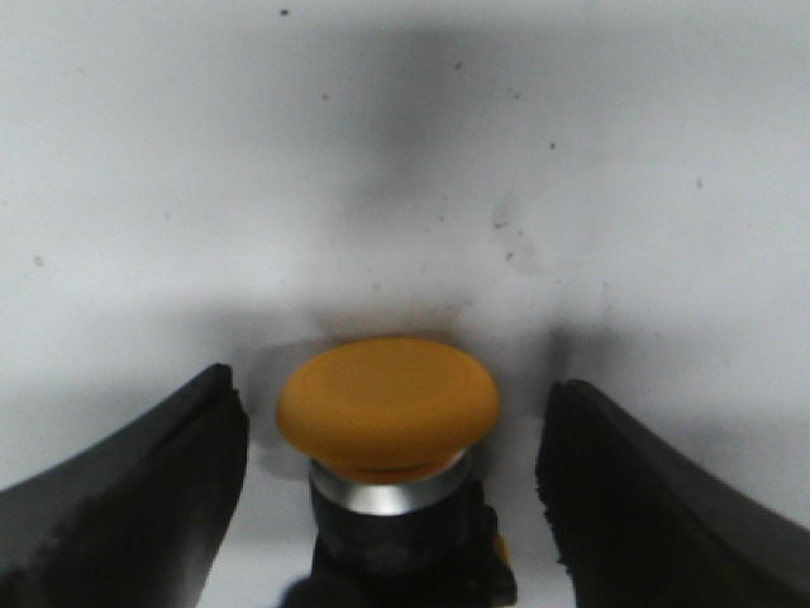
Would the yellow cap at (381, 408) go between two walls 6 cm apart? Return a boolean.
True
